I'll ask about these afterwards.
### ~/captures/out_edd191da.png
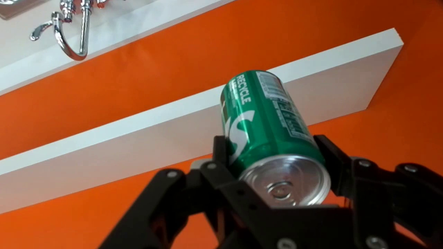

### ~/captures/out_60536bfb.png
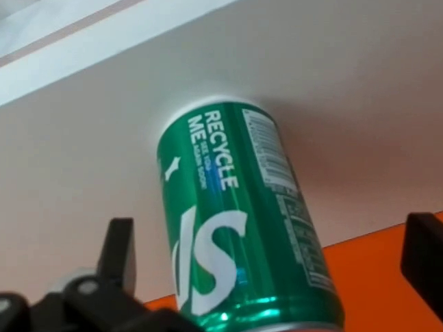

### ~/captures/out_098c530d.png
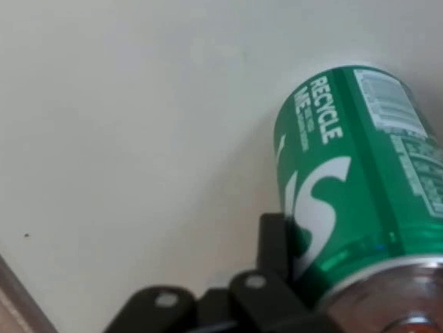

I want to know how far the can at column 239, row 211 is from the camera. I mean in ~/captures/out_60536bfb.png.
The can at column 239, row 211 sits about 0.168 m away.

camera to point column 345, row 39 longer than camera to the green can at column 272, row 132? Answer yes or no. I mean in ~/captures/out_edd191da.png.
yes

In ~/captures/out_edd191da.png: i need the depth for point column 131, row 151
Maybe 0.424 m.

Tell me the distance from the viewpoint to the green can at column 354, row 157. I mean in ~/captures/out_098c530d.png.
The camera is 0.156 m from the green can at column 354, row 157.

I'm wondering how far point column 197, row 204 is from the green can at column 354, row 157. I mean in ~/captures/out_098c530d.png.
About 0.104 m apart.

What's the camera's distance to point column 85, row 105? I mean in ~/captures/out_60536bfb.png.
It's roughly 0.202 m from the lens.

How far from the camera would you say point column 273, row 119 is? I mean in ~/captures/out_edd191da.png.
About 0.149 m from the camera.

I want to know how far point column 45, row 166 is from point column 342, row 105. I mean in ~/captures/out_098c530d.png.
Around 0.123 m.

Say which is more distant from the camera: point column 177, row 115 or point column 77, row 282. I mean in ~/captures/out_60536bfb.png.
Farther: point column 177, row 115

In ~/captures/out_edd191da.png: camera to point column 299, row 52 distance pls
Depth: 0.580 m.

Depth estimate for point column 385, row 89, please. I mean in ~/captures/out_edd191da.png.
Around 0.476 m.

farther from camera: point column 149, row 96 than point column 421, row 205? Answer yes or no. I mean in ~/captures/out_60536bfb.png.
no

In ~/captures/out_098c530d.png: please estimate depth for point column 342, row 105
Roughly 0.179 m from the viewpoint.

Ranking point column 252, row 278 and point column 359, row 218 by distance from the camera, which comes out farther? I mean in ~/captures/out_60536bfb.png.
Point column 359, row 218 is further.

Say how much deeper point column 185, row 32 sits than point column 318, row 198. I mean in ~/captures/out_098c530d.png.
0.048 m more distance.

